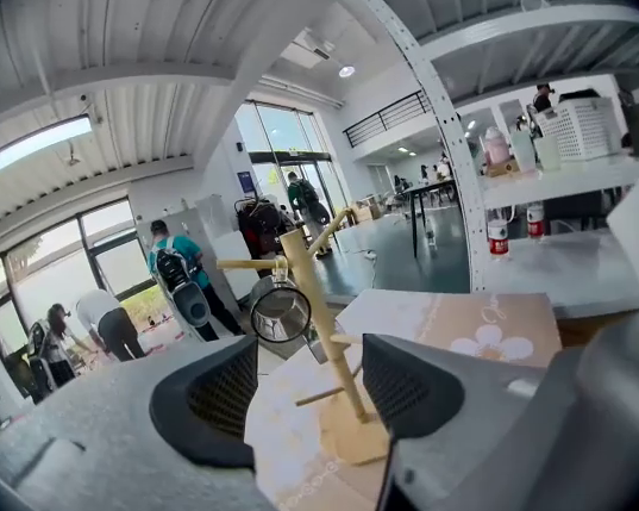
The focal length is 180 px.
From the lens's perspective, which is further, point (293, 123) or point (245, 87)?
point (293, 123)

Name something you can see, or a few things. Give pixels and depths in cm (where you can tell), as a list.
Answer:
- tree (325, 341): 19.1 cm
- hanging cup (280, 312)

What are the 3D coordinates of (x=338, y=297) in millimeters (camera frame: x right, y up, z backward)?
(192, -423, -1791)

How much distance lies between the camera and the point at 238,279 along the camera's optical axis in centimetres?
269.3

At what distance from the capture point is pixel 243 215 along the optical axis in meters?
3.04

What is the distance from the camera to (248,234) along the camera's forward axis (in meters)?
3.08

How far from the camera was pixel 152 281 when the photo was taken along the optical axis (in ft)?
7.35

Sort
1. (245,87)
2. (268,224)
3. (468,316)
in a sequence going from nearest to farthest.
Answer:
(468,316) → (245,87) → (268,224)

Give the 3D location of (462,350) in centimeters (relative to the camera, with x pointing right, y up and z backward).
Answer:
(29.6, -20.0, -29.3)

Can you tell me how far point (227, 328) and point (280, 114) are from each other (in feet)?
18.37

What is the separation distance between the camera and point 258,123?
12.713 ft

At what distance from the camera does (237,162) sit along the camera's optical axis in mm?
3310

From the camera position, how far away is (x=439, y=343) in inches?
13.31

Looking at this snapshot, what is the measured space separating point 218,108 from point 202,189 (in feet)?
5.03

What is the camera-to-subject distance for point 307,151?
4.98m

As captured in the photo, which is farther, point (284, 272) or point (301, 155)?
point (301, 155)

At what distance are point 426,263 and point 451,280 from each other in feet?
1.46

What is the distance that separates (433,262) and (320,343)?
1.91 m
